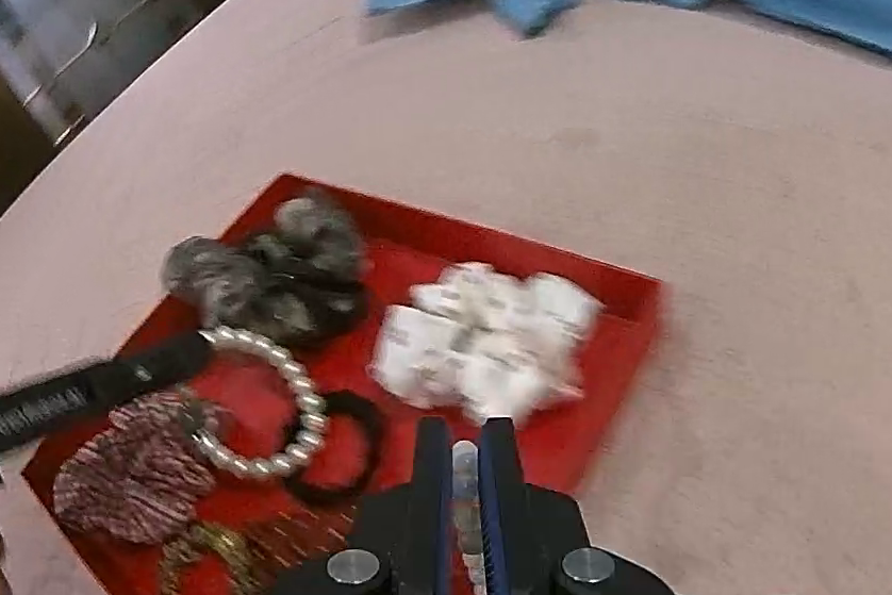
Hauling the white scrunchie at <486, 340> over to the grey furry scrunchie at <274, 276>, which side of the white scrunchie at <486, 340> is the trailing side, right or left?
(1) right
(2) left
1
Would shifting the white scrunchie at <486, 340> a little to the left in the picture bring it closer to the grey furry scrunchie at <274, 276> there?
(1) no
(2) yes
2
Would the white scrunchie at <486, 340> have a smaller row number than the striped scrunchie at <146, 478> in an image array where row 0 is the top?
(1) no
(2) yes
2
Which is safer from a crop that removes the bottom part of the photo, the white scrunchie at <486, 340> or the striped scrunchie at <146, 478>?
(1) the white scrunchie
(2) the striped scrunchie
1
